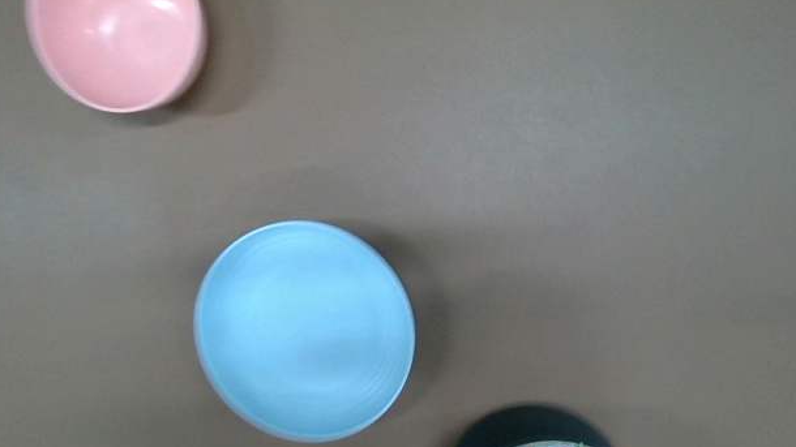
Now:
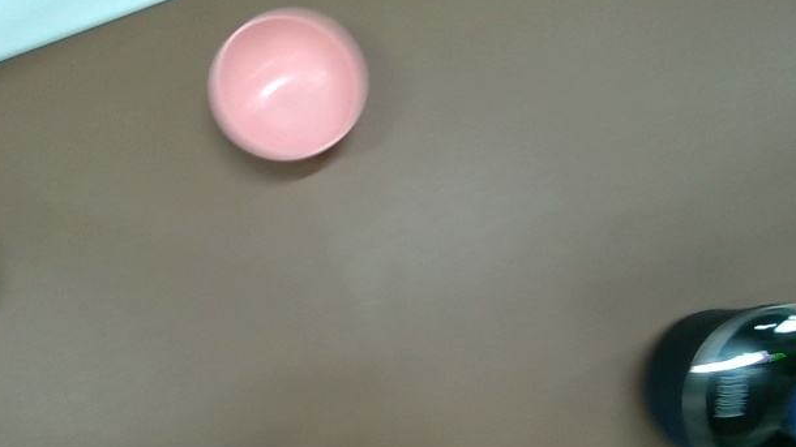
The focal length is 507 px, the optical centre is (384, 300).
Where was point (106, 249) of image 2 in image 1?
out of view
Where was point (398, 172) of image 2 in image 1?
[246, 151]
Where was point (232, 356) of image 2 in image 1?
[46, 293]
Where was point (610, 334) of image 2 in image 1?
[429, 397]
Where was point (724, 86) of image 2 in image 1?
[678, 153]
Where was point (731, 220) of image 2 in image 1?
[619, 320]
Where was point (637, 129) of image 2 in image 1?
[543, 177]
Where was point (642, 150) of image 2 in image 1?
[540, 204]
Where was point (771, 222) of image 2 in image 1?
[669, 336]
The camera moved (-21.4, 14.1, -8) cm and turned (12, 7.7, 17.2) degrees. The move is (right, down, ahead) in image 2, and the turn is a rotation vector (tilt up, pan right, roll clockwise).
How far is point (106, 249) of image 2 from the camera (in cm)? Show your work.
Match in image 1: out of view, so can't triangulate
Depth by eye: about 50.0 cm
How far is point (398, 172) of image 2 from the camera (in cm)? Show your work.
Match in image 1: (246, 151)
Lens distortion: small
Without the rotation = (246, 151) rotated by (-12, -7.7, -17.2) degrees = (152, 313)
Shift in x = 152 - 398 = -246 px
Pixels from centre = 152 - 384 = -232 px
Depth = (focal length * move right - pixels from centre * move ahead) / shift = (507 * (-21.4) - (-232) * (-8)) / (-246) = (-10849.8 - 1856) / (-246) = -12705.8 / (-246) = 51.6 cm
